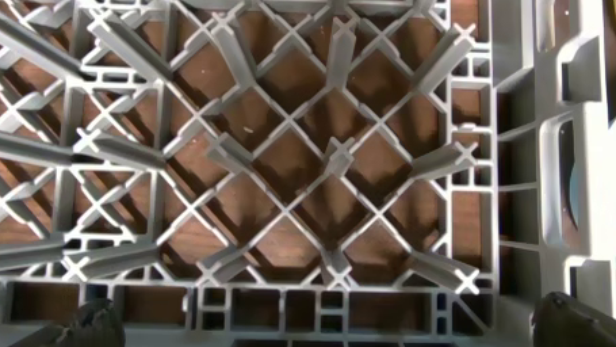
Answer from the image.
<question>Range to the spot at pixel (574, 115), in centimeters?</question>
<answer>Close to 18.9cm.</answer>
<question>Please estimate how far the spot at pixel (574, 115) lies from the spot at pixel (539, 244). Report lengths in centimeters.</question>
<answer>I'd say 6.8cm.</answer>
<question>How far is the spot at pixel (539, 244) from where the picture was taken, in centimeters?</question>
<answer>Roughly 21.9cm from the viewpoint.</answer>
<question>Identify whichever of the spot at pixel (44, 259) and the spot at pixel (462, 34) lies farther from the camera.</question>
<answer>The spot at pixel (44, 259) is the farther one.</answer>
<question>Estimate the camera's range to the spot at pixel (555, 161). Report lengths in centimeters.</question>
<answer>Estimated at 21.3cm.</answer>
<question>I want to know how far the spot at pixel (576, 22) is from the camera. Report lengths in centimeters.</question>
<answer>18.7cm from the camera.</answer>
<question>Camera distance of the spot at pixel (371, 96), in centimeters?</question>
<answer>Somewhere near 27.7cm.</answer>
